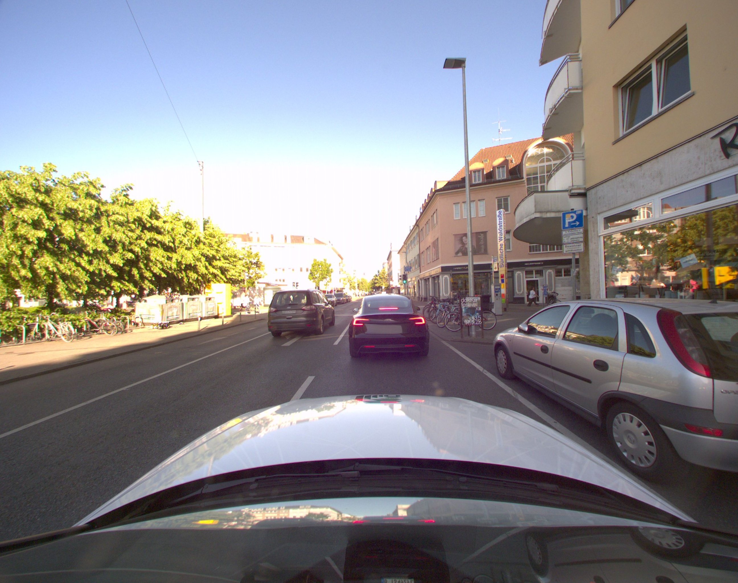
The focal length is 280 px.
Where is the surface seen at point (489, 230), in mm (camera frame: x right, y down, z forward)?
(10725, -5440, 25777)

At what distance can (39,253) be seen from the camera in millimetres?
10383

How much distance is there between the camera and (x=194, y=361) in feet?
21.9

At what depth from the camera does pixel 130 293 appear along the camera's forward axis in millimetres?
14193

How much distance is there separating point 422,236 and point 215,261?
26.2 metres

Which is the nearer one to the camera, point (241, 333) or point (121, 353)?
point (121, 353)

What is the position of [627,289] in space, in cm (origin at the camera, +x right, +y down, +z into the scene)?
(753, -2, 820)

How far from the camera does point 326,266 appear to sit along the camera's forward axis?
177ft

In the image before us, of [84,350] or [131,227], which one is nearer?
[84,350]

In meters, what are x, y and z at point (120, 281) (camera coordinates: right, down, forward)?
(-11.96, -0.40, 12.99)

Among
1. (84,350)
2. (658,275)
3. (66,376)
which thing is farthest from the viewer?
(84,350)

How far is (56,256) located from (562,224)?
1728 centimetres

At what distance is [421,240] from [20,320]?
116 feet

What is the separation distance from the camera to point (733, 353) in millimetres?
2066

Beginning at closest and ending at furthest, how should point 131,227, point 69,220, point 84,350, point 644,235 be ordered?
1. point 644,235
2. point 84,350
3. point 69,220
4. point 131,227

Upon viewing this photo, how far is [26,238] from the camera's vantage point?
10.1 m

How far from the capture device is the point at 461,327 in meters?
9.96

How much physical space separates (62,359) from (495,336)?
10975 mm

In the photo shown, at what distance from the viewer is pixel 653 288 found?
8144 mm

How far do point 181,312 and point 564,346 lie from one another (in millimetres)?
17924

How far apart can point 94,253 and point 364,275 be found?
54.1 meters

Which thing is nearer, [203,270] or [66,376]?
[66,376]

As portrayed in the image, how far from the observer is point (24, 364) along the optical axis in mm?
7056
